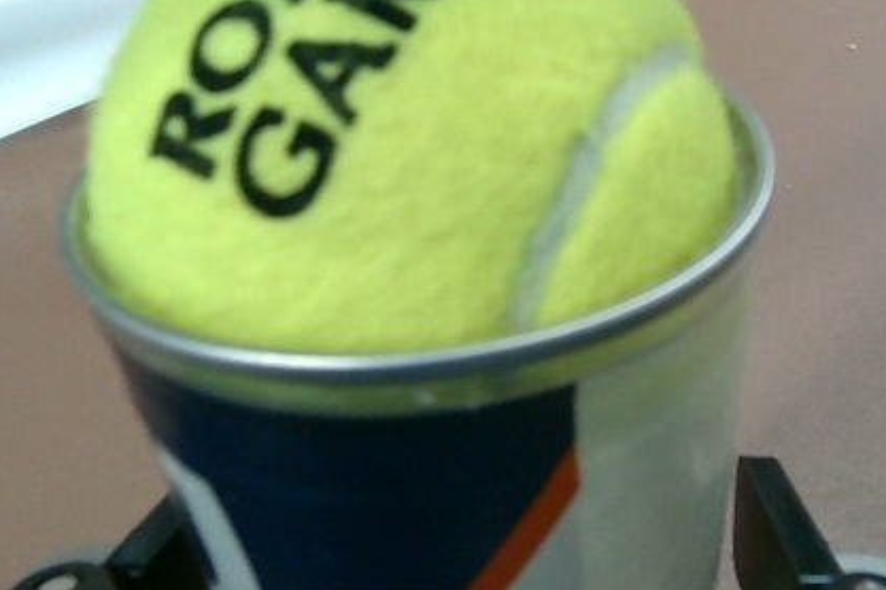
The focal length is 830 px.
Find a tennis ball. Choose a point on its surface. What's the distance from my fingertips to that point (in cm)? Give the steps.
Where the fingertips would meet: at (494, 504), depth ≈ 16.4 cm
Tennis ball: at (409, 111), depth ≈ 8.2 cm
Forward = object depth - fingertip depth = 8.2 - 16.4 = -8.2 cm
Right of the fingertips ≈ -0.3 cm
Down from the fingertips ≈ -7.0 cm
Distance = √(forward² + right² + down²) = √((-8.2)² + (-0.3)² + (-7.0)²) = 10.8 cm
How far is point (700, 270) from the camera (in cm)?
9.3
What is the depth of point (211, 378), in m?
0.084
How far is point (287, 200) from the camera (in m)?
0.082
